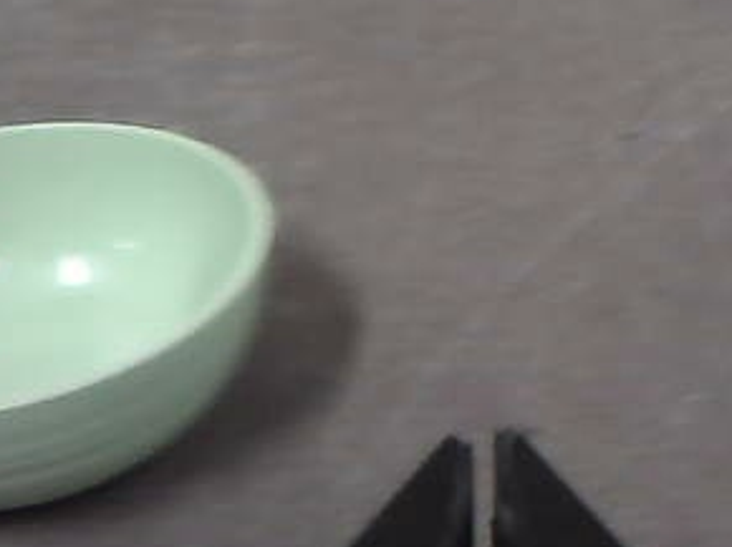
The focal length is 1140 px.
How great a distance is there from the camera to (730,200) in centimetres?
41.1

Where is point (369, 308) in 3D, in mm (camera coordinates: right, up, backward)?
(1, -11, -370)

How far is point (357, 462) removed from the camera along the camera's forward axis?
313mm

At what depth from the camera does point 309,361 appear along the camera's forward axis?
1.150ft

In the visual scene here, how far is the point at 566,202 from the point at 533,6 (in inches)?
7.78

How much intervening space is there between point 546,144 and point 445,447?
344 millimetres

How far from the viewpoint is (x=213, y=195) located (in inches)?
13.47

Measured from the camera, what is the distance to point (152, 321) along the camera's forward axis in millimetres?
360

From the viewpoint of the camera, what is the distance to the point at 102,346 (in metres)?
0.36

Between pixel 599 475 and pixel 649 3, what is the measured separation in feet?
1.13

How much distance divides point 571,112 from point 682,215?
90 mm

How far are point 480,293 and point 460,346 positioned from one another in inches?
1.11

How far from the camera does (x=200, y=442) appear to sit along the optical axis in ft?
1.07

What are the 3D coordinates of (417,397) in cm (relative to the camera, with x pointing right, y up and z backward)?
(1.5, -3.6, -33.3)

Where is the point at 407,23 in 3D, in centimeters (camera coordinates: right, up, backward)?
(2.0, 12.5, -56.4)

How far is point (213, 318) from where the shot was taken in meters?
0.28

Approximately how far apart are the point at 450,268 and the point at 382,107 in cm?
12.7

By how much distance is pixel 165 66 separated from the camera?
532 millimetres
